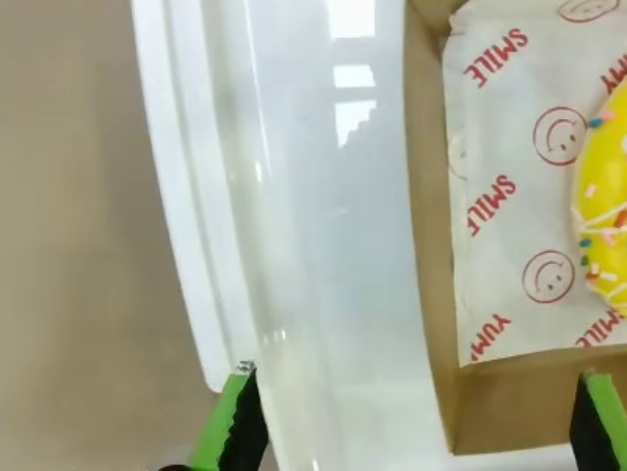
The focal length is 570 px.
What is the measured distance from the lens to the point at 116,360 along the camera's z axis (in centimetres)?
21.0

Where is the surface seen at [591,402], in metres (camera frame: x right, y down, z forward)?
(0.060, 0.037, 0.110)

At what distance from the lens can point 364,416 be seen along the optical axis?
198mm

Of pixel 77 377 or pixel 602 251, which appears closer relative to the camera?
pixel 602 251

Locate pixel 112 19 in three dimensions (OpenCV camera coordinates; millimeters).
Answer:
(-68, -69, 170)

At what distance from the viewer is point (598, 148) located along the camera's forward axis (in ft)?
0.445

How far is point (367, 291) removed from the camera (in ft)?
0.596

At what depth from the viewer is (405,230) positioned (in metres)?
0.173

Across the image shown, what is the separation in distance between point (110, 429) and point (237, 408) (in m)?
0.128

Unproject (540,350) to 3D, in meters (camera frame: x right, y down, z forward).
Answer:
(0.076, 0.040, 0.179)

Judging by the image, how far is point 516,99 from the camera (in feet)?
0.513

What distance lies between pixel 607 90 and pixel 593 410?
0.318 feet

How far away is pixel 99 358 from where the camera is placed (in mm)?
211

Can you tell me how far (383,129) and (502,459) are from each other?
13.1cm

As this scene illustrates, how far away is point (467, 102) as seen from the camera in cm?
15.8

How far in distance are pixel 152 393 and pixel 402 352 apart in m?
0.099

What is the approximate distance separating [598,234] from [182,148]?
0.115 metres

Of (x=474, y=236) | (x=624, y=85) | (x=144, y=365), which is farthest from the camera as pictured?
(x=144, y=365)

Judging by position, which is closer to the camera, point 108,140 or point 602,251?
point 602,251

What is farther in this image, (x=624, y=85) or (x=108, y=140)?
(x=108, y=140)

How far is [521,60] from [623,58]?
0.033 m

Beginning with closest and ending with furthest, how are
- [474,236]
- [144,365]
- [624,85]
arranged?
[624,85] → [474,236] → [144,365]

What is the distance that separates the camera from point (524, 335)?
17.8 centimetres
